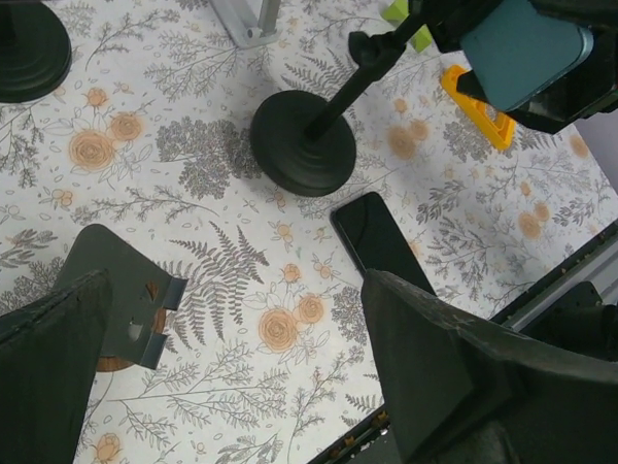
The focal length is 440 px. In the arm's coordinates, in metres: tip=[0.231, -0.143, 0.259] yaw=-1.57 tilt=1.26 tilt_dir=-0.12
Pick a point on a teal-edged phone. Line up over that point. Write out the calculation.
Teal-edged phone: at (525, 47)
Spot straight below the gripper: (145, 340)
Error right in the picture ≈ 0.183 m
Error up in the picture ≈ 0.161 m
Picture right, in the arm's axes = (cos(yaw), sin(yaw)) = (cos(-1.57), sin(-1.57)) = (0.001, -1.000)
Picture up, in the arm's axes = (-sin(yaw), cos(yaw)) = (1.000, 0.001)
Move = error right × picture right + error up × picture up = 0.183 × (0.001, -1.000) + 0.161 × (1.000, 0.001) = (0.161, -0.183) m
New position = tip + move = (0.231, -0.143) + (0.161, -0.183) = (0.392, -0.326) m
Distance to move = √(0.161² + (-0.183)²) = 0.244 m
Lined up already (within 0.02 m)? 0.244 ≥ 0.02, so no
